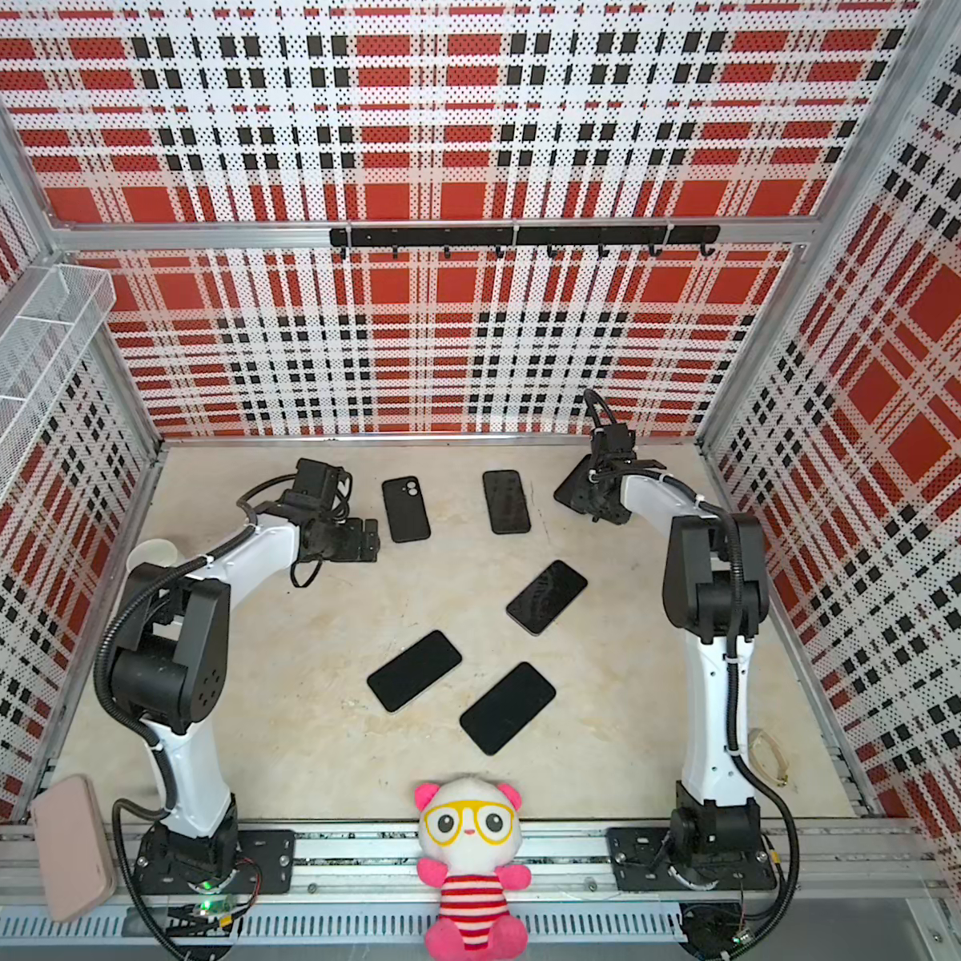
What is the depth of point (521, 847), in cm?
72.7
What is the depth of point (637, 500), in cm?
79.7
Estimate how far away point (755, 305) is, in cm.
103.1
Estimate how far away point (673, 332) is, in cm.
108.4
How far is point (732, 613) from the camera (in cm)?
63.5
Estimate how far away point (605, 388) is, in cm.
120.1
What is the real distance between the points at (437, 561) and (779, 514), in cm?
61.8
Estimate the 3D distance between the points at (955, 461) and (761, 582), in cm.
32.0
